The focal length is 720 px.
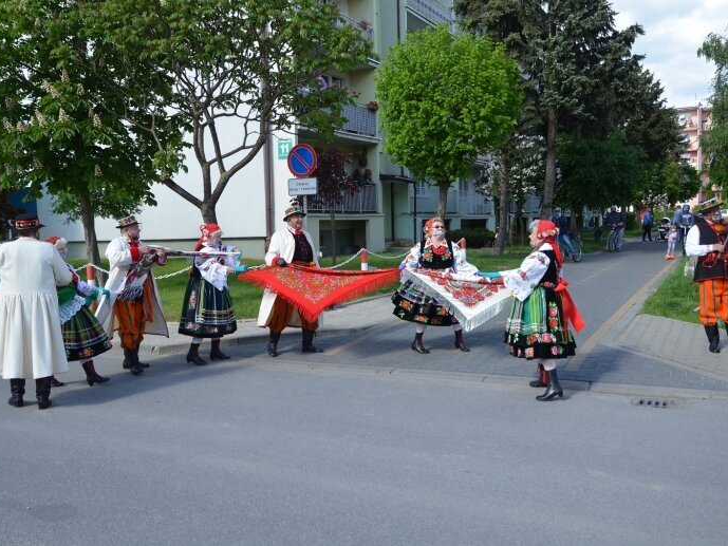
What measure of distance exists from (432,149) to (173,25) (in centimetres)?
996

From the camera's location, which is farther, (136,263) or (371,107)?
(371,107)

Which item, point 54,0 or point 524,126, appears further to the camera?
point 524,126

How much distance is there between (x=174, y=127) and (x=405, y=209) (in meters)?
17.9

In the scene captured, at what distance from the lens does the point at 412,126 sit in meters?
20.7

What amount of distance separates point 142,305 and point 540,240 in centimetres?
483

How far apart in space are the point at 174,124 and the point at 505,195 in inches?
658

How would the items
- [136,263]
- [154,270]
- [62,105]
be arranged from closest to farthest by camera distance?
[136,263]
[62,105]
[154,270]

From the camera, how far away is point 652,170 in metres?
47.8

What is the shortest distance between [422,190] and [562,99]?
8353mm

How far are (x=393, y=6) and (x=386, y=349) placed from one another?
2418 centimetres

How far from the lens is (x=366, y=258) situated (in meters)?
14.8

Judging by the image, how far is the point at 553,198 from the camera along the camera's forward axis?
32.0 metres

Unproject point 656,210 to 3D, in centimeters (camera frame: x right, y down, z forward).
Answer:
(3125, -666, 7663)

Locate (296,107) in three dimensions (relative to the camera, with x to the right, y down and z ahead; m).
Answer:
(-1.40, -3.44, 14.88)

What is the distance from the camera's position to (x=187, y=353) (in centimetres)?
990

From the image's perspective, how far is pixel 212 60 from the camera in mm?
13617

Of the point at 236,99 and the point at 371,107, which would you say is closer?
the point at 236,99

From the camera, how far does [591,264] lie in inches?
957

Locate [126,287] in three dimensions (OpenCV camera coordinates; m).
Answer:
(-2.81, 0.18, 8.49)

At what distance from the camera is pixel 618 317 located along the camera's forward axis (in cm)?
1194

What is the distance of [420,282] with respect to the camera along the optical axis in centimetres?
877

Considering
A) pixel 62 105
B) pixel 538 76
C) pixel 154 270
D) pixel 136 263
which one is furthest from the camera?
pixel 538 76
